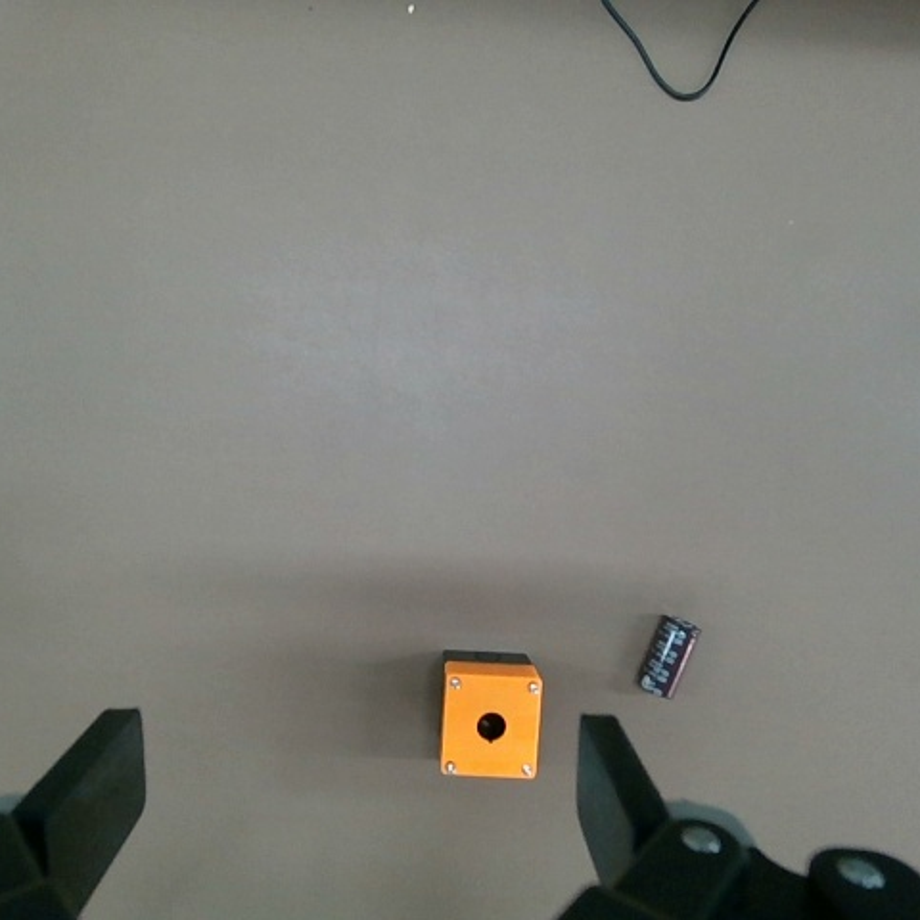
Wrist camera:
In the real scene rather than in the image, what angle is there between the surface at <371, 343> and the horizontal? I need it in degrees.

0

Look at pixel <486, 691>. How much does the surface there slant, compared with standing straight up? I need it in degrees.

87

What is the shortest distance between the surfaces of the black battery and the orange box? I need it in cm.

9

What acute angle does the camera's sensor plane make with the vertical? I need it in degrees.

85

